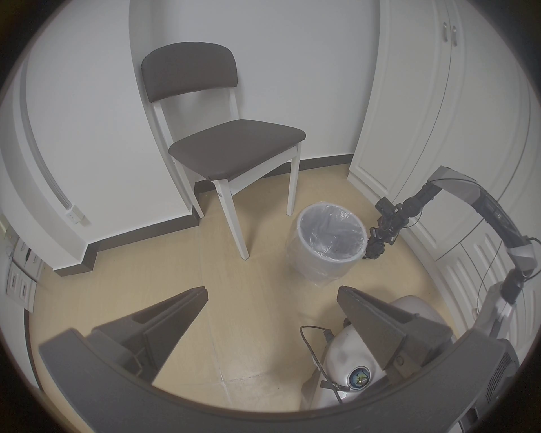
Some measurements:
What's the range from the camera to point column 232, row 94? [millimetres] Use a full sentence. The range from the camera to point column 232, row 94 is 536mm.
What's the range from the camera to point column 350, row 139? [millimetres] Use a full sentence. The range from the camera to point column 350, row 139 is 1009mm.
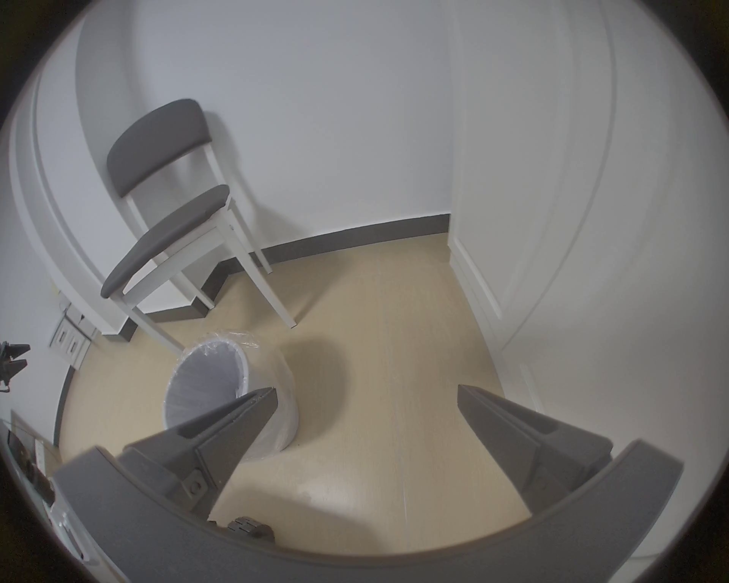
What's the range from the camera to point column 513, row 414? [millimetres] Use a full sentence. The range from the camera to point column 513, row 414 is 54mm.
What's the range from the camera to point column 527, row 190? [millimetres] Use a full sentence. The range from the camera to point column 527, row 190 is 217mm.
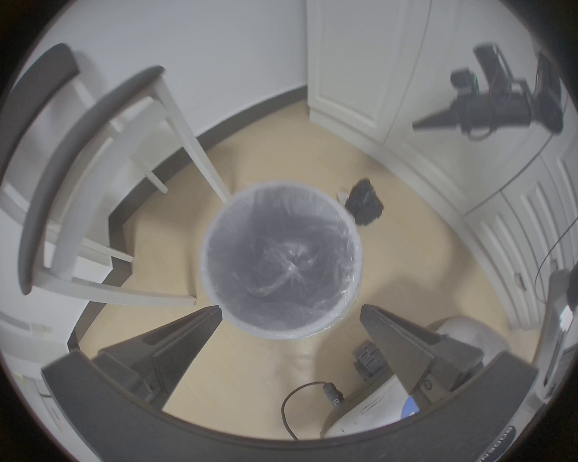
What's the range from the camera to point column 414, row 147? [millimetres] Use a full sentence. The range from the camera to point column 414, row 147 is 394mm.
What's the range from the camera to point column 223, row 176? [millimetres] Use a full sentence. The range from the camera to point column 223, row 176 is 575mm.
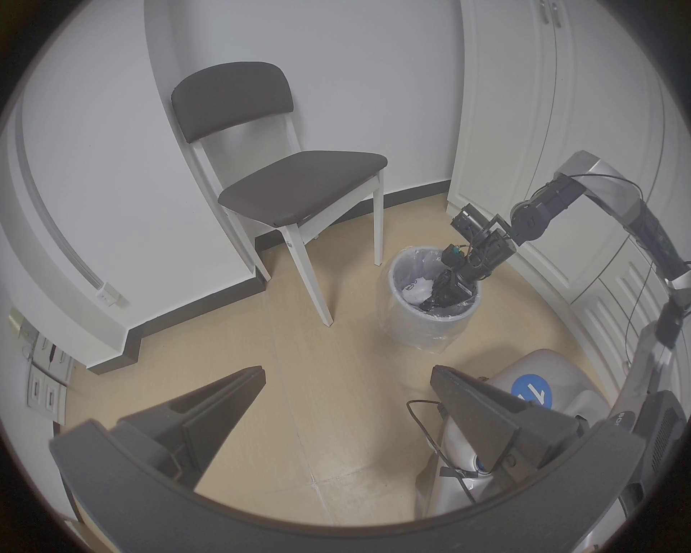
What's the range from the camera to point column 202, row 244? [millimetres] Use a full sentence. The range from the camera to point column 202, row 244 is 523mm.
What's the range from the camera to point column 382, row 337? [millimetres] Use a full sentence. The range from the camera to point column 382, row 337 is 582mm.
